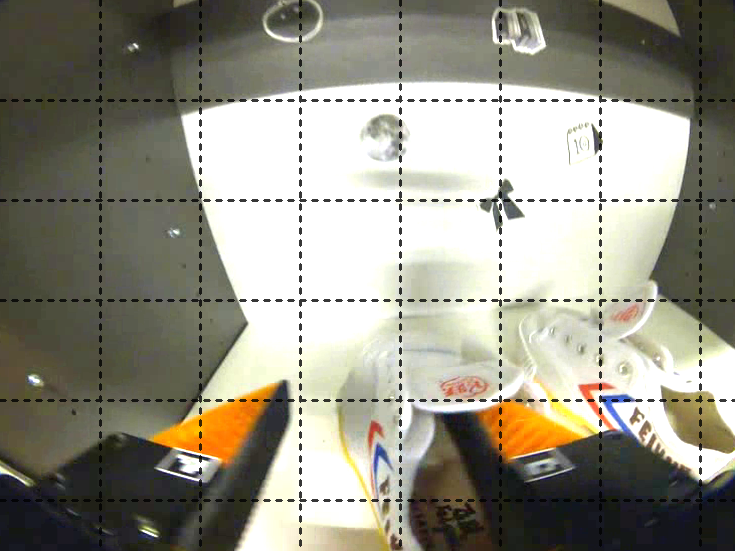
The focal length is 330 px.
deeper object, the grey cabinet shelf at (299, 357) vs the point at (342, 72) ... The grey cabinet shelf at (299, 357).
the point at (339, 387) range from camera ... 8.8 inches.
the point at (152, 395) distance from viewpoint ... 6.0 inches.
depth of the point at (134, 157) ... 5.7 inches.
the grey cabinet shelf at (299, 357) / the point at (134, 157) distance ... 8.4 inches.
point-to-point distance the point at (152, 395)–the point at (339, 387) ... 5.2 inches.
